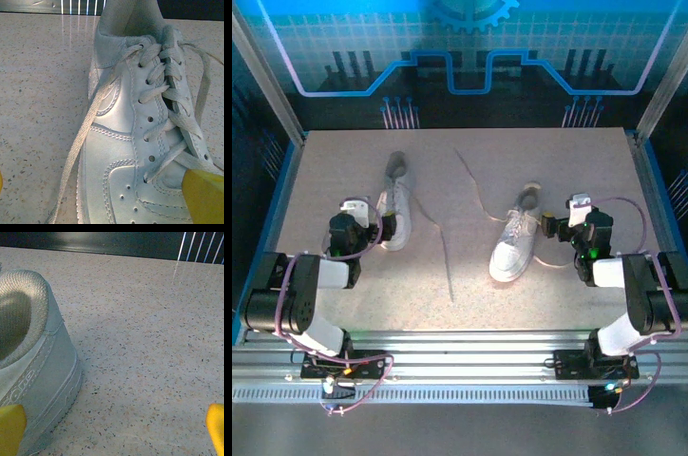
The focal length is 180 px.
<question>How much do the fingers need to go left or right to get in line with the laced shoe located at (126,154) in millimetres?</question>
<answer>23 millimeters right</answer>
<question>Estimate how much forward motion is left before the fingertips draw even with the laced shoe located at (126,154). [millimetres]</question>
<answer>27 millimeters</answer>
